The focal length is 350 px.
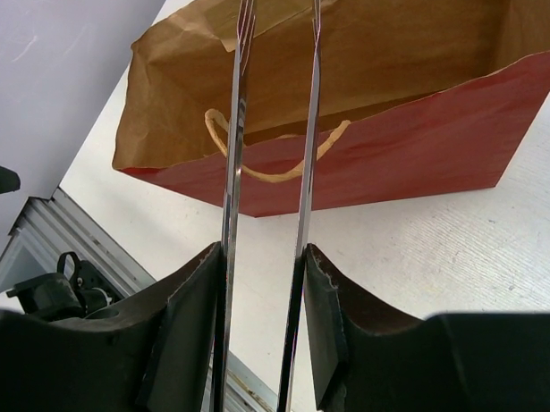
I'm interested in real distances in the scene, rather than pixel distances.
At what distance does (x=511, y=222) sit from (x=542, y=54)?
282 millimetres

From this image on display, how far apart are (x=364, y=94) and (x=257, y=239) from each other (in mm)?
251

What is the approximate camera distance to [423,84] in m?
0.386

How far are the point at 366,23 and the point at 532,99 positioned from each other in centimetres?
17.1

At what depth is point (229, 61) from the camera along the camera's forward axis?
34.4 cm

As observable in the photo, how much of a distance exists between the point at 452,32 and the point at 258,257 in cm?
36.3

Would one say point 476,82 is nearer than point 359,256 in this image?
Yes

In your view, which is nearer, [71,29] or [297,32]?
[297,32]

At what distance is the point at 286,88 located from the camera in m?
0.407

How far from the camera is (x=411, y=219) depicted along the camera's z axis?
0.447 meters

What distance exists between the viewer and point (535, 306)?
381mm

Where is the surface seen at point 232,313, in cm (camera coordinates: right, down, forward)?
(-6.2, 16.0, 51.9)

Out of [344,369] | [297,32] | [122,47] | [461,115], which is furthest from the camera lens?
[122,47]

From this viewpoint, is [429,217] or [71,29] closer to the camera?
[429,217]

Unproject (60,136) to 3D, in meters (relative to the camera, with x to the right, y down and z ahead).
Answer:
(-0.437, -0.142, 0.714)

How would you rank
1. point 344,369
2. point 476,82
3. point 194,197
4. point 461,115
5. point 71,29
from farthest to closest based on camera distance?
1. point 71,29
2. point 194,197
3. point 461,115
4. point 476,82
5. point 344,369

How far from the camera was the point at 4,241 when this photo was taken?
2.416ft

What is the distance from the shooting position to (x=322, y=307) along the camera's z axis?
8.9 centimetres

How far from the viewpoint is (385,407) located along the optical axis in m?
0.049

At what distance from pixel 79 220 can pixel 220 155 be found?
0.553 meters

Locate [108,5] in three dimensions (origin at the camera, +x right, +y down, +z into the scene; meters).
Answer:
(-0.313, -0.377, 0.662)

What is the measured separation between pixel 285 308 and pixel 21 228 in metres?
0.619

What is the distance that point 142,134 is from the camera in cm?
30.8
